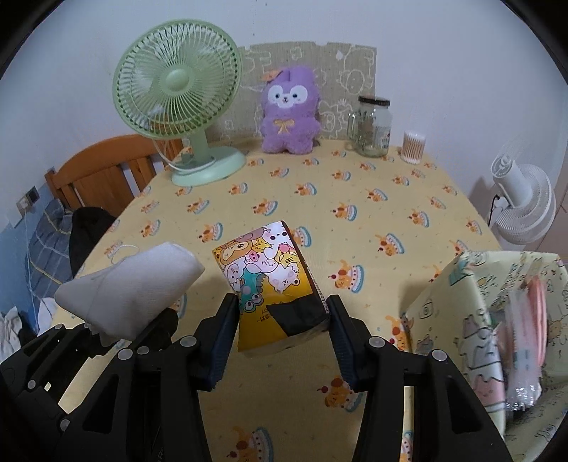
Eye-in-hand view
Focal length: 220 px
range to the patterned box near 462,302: 9.3cm
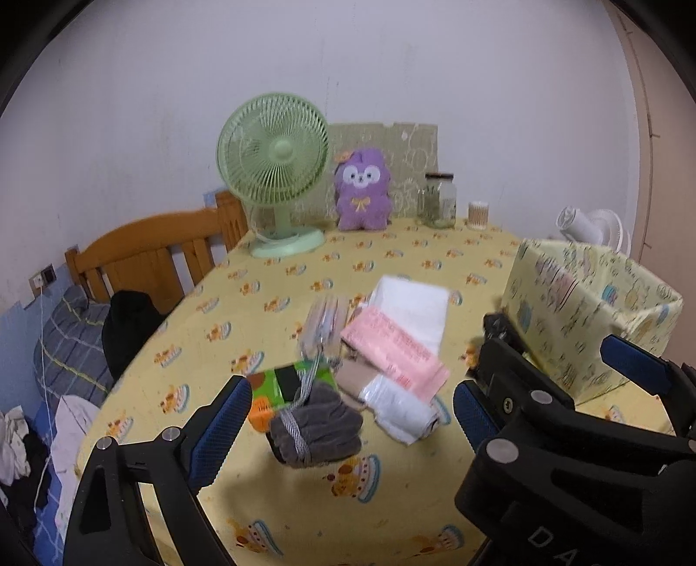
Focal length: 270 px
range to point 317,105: 56.2cm
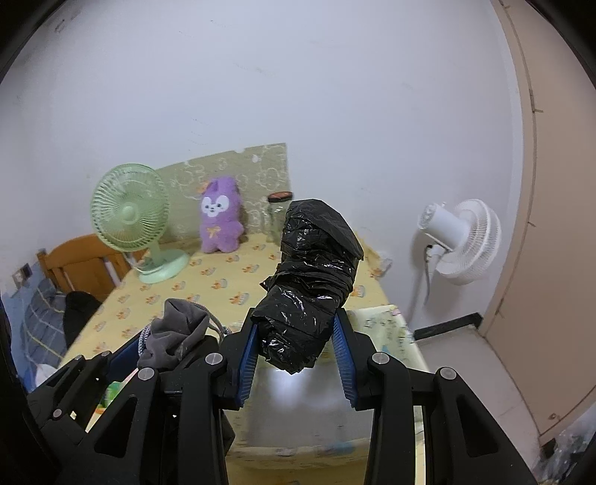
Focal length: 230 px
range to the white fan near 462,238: 56.1cm
